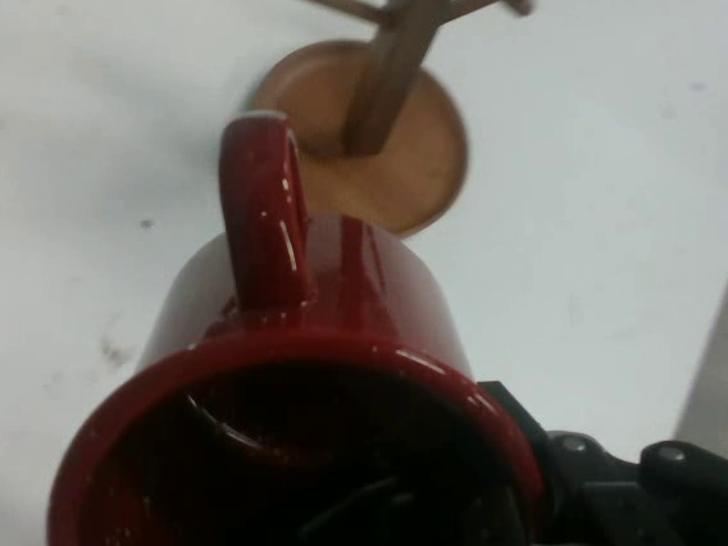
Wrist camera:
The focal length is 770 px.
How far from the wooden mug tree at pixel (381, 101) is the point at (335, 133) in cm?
7.1 cm
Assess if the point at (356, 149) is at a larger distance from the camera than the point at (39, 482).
yep
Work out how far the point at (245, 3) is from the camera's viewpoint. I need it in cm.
54.6 cm
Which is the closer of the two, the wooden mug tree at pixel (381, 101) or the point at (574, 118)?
the wooden mug tree at pixel (381, 101)
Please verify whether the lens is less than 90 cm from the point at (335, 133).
yep
